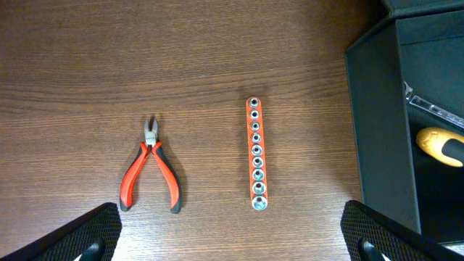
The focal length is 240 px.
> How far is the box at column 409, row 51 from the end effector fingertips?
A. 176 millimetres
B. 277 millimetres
B. 277 millimetres
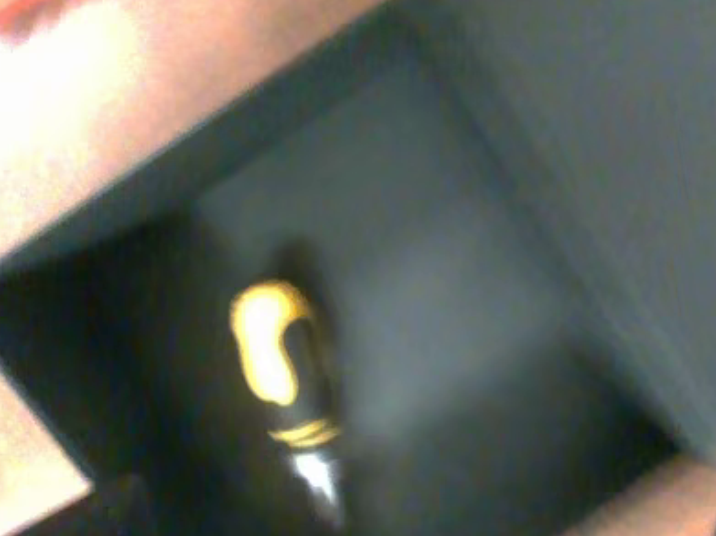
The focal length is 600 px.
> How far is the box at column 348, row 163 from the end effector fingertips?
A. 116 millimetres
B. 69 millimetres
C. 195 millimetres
C. 195 millimetres
